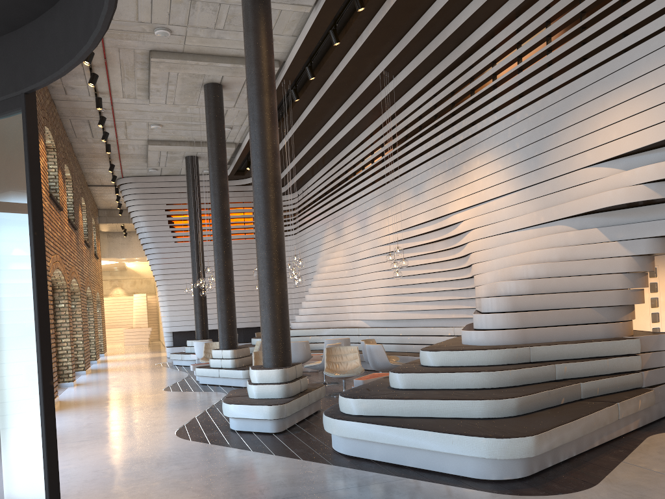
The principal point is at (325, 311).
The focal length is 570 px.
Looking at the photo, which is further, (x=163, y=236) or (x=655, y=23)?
(x=163, y=236)

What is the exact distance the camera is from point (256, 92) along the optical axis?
7.16 metres

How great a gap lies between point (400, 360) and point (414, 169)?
3763 millimetres

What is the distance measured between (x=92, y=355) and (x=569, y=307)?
16.6 m

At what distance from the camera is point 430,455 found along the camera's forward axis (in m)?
4.79

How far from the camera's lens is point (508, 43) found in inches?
312

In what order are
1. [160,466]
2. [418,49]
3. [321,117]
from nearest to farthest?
[160,466] < [418,49] < [321,117]

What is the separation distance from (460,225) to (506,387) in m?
4.42

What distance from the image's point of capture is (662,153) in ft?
19.4

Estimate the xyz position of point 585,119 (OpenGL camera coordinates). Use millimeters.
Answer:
(3003, 2223, -6624)

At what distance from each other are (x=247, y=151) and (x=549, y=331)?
11.9m

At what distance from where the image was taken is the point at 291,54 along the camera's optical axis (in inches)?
411

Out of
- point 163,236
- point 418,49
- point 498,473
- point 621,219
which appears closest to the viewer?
point 498,473

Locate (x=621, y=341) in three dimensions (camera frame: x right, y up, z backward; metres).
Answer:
(3.13, -0.32, -6.08)

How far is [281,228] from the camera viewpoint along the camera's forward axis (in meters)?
7.26

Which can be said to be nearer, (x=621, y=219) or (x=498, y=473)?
(x=498, y=473)

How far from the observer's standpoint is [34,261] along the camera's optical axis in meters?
2.53

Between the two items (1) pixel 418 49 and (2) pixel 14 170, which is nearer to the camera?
(2) pixel 14 170

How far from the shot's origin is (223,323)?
11380 mm

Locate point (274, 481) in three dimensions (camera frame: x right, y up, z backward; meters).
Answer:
(-0.43, -1.42, -4.79)

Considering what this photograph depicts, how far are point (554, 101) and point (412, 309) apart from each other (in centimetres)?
555

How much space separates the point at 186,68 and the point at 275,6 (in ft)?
8.88

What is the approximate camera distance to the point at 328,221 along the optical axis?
623 inches
